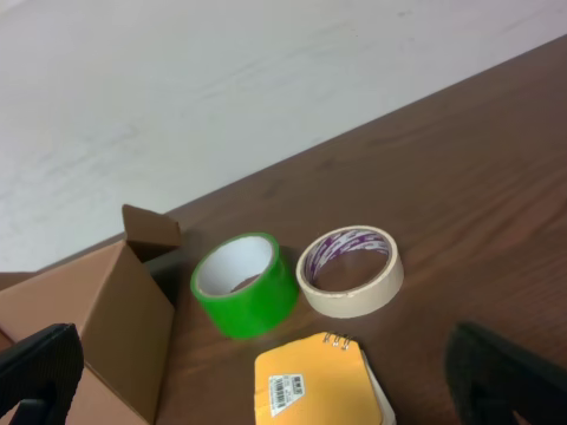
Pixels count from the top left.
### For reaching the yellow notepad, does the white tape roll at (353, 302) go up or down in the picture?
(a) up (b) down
b

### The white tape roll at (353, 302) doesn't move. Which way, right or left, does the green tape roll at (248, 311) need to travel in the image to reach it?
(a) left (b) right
b

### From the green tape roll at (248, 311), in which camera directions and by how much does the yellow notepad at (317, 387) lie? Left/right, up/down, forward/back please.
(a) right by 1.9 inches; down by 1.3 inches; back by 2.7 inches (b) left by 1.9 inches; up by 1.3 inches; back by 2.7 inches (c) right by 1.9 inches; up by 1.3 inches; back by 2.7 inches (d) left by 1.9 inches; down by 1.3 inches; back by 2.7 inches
a

